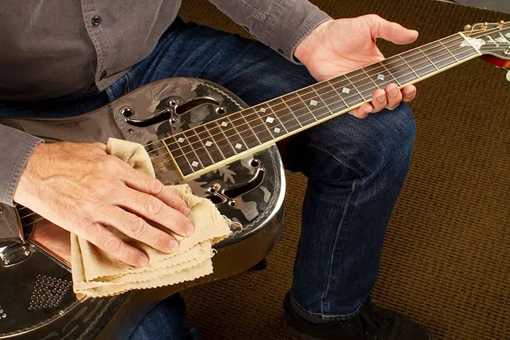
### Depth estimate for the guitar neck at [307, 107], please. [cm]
107.5 centimeters, roughly.

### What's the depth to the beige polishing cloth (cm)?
That's 93.7 centimeters.

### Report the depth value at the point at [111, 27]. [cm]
I'd say 109.8 centimeters.

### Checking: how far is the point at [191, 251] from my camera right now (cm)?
About 94.1 centimeters from the camera.

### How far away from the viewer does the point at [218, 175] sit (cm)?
Roughly 103.1 centimeters from the viewpoint.

